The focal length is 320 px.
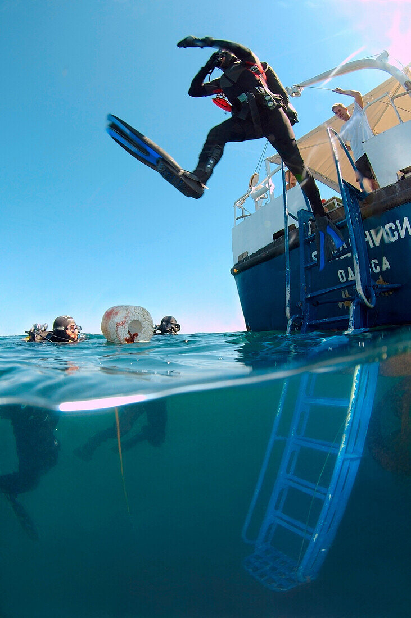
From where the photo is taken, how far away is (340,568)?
3.91 metres

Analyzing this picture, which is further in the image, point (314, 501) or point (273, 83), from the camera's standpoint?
point (314, 501)

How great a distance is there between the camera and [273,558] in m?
3.57

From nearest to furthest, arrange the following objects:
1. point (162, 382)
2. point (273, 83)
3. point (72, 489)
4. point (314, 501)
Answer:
point (162, 382) → point (273, 83) → point (314, 501) → point (72, 489)

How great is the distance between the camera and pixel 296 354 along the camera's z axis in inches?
127

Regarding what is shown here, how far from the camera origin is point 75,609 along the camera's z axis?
287cm

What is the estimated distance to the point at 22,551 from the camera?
430 centimetres

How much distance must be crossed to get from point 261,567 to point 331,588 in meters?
0.75

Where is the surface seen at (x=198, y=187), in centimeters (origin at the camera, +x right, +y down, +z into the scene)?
(-8, -129, 338)

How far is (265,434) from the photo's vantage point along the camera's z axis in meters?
7.75

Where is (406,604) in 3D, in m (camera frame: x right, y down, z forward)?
(1.89, 2.78, 3.00)

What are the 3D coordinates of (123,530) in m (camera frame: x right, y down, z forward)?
(-1.13, 3.05, 4.39)

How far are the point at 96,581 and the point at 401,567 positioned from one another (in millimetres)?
3494

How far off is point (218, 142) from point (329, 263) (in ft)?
9.38

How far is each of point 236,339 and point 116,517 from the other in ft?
11.2

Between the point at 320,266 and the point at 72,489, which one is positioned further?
the point at 72,489

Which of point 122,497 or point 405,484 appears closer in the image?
point 405,484

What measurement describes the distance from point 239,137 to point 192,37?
1045 millimetres

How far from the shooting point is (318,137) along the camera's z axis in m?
10.5

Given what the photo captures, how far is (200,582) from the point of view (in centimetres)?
341

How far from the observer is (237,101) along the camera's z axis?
375 centimetres

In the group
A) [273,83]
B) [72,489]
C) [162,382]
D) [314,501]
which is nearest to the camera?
[162,382]

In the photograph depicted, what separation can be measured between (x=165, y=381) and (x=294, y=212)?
6073mm
